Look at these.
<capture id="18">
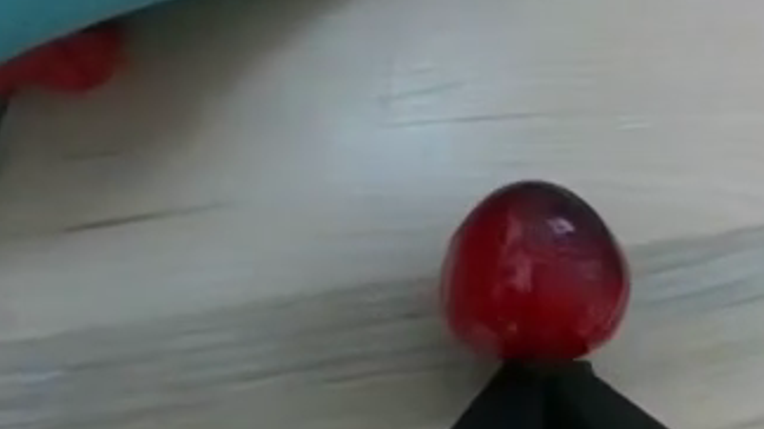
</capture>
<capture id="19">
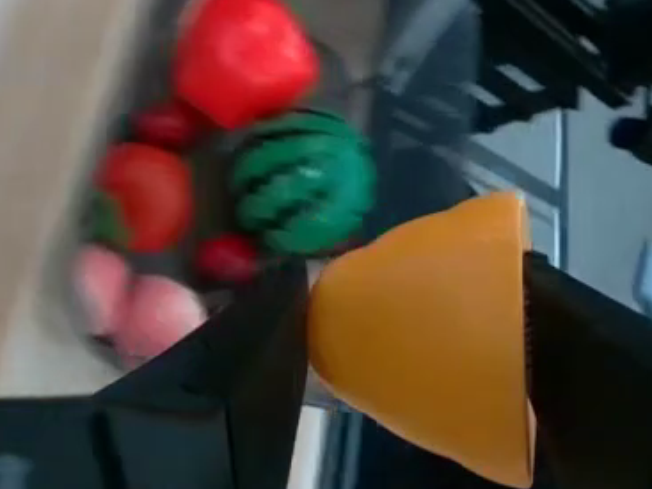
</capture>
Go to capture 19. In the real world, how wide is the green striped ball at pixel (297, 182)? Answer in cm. Approx. 6.0 cm
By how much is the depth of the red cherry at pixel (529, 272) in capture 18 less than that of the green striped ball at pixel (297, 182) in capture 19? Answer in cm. 12.5 cm
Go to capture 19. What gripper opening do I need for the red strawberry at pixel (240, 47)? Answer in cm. Approx. 5.6 cm
